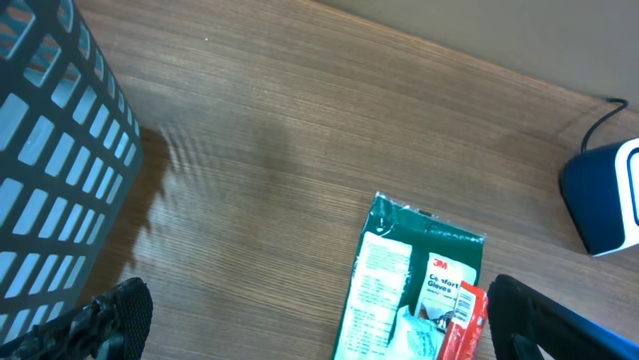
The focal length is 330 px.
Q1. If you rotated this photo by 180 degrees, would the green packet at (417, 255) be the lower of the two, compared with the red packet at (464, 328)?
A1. yes

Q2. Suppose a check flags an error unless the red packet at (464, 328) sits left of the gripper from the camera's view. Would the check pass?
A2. no

